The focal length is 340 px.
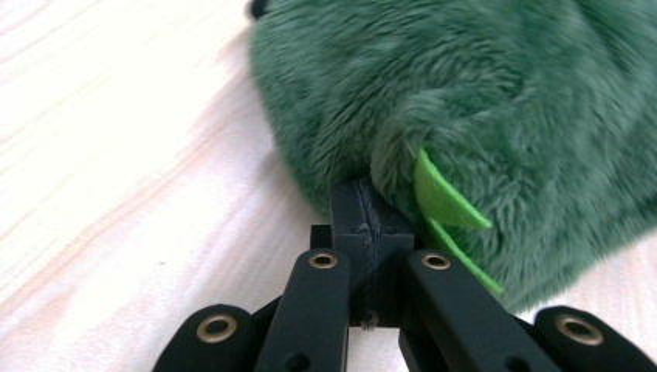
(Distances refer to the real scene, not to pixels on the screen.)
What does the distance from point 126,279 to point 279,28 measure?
10.1cm

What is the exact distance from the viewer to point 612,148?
3.67 inches

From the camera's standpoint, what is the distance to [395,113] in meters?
0.082

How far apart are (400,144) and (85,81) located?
14.2 cm

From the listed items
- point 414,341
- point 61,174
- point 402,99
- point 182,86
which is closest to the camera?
point 414,341

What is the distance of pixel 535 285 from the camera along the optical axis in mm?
84

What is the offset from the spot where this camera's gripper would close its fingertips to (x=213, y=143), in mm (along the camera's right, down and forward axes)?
(-57, -25, 24)

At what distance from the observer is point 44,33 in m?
0.153

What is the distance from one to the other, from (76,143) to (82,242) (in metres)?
0.042

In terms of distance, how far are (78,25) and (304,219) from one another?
0.144 m

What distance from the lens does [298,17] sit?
0.390 feet

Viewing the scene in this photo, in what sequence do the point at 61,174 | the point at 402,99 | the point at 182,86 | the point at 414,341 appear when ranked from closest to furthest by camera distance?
1. the point at 414,341
2. the point at 402,99
3. the point at 61,174
4. the point at 182,86

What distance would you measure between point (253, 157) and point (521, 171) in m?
0.095

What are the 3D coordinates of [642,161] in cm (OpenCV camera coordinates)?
(8.8, -0.7, 9.4)

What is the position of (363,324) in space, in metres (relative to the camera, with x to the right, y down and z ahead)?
(0.008, 0.034, 0.081)

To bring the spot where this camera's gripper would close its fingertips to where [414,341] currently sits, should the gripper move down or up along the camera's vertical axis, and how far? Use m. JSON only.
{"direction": "down", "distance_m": 0.025}

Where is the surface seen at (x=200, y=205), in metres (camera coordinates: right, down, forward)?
(-0.048, 0.007, 0.125)

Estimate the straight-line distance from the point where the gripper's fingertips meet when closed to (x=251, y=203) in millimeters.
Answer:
41

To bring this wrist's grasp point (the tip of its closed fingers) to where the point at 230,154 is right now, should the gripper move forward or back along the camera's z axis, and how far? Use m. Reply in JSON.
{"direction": "forward", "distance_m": 0.023}

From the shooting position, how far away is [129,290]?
0.358 ft

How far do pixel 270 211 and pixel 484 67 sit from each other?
8.5 centimetres

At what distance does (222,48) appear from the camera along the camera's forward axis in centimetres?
16.2

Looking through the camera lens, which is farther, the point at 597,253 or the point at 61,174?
the point at 61,174

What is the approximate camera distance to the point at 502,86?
3.65 inches

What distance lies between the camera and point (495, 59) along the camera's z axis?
0.094m

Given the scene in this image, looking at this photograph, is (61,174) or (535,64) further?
(61,174)

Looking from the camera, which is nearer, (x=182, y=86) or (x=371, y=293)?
(x=371, y=293)
